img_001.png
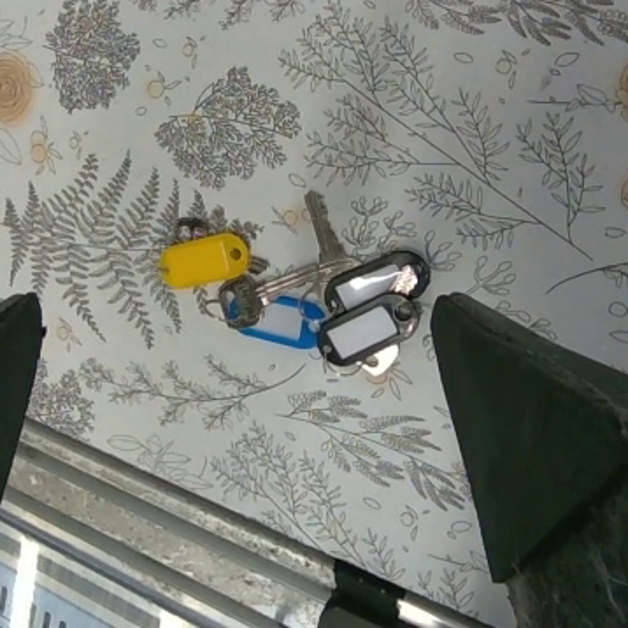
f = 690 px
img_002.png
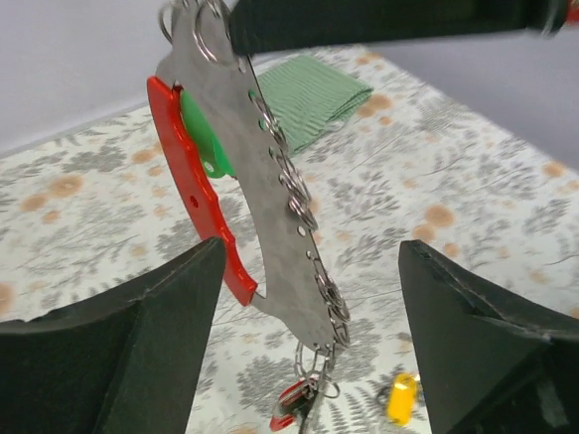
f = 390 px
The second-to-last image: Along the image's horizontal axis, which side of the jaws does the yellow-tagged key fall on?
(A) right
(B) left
B
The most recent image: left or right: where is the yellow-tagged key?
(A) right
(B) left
A
